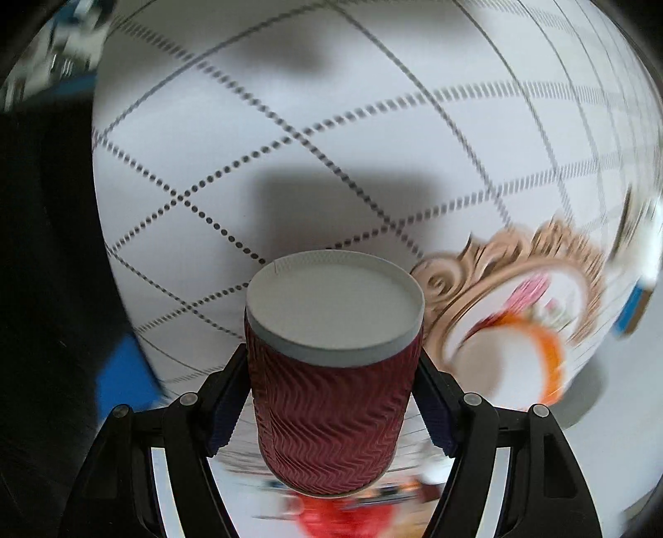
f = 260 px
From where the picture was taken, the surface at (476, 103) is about 0.114 metres away.
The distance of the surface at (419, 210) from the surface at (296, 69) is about 0.116 metres.
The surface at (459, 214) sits 0.157 metres from the camera.
